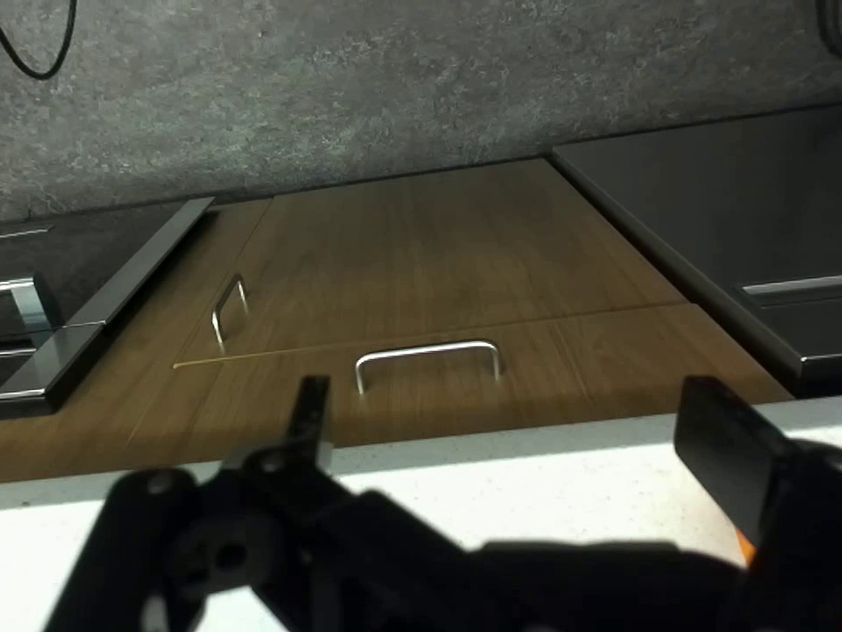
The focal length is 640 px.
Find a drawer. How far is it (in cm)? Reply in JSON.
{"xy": [592, 367], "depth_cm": 46.6}
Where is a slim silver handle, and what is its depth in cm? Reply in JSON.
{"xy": [463, 345], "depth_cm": 46.6}
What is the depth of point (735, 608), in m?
0.07
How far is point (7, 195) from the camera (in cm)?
122.0
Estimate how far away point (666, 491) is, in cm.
37.9
